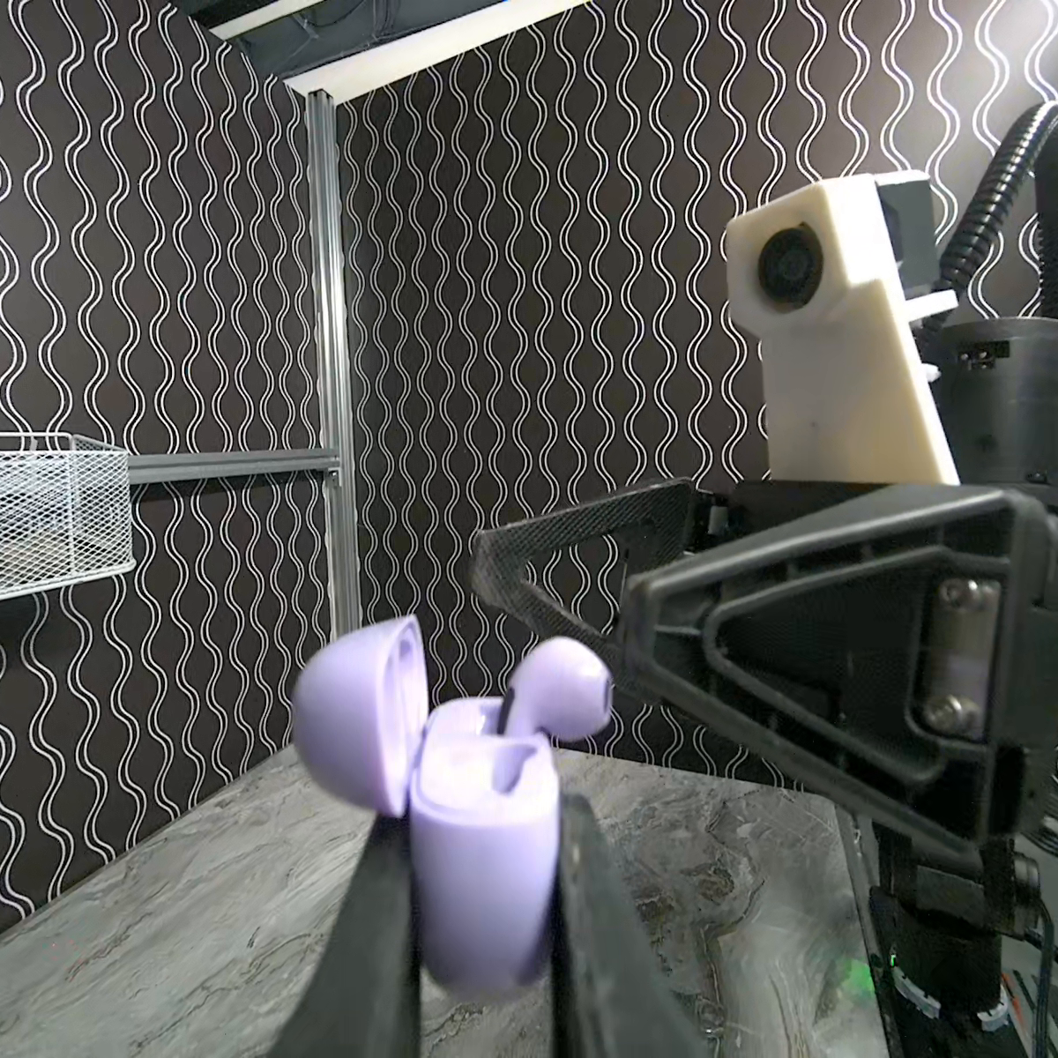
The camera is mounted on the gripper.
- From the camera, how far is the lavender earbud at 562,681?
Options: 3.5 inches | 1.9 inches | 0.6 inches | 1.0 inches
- 3.5 inches
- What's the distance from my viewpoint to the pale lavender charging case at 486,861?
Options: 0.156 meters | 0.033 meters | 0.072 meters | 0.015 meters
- 0.072 meters
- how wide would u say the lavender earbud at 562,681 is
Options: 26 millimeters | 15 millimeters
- 15 millimeters
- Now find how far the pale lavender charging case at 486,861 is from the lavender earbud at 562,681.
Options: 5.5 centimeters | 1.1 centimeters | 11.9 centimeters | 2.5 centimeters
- 2.5 centimeters
